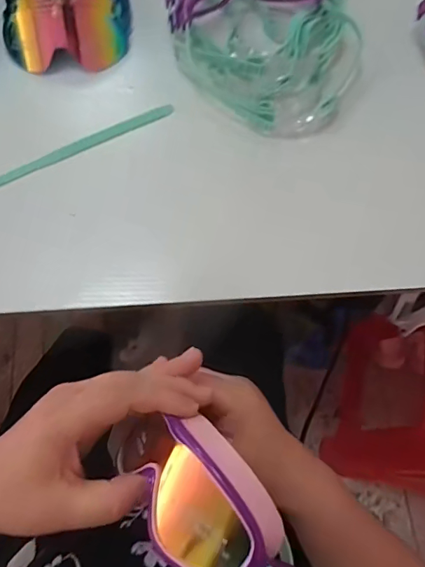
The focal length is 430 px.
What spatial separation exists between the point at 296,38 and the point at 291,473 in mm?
409

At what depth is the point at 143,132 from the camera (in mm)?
846

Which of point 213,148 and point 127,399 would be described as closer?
point 127,399

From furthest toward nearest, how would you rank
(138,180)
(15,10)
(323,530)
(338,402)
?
1. (338,402)
2. (138,180)
3. (15,10)
4. (323,530)

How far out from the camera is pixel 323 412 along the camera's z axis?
103.9cm

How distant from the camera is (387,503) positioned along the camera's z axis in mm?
1033

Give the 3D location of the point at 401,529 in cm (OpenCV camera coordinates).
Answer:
(43.7, 56.9, 103.3)

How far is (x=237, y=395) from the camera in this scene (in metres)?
0.304

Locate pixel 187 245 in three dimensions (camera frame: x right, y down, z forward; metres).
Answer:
(-0.060, -0.094, 1.047)

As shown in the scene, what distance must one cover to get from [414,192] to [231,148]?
39.3cm

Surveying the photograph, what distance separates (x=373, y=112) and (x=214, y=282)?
20.14 inches

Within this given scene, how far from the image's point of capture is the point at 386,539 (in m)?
0.308

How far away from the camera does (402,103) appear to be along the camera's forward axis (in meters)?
0.852

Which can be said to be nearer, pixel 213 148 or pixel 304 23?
pixel 304 23

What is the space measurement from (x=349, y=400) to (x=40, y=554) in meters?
0.787

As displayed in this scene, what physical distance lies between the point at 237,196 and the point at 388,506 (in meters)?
0.806

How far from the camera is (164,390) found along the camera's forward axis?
0.257 m

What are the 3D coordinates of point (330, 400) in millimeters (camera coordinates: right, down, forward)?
(279, 275, 1043)

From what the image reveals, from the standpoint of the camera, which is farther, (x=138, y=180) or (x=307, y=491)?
(x=138, y=180)

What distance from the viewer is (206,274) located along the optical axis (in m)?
1.059

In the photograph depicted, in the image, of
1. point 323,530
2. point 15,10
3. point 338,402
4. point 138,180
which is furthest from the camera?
point 338,402

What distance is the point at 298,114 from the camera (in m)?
0.426

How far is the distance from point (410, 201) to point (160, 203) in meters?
0.530
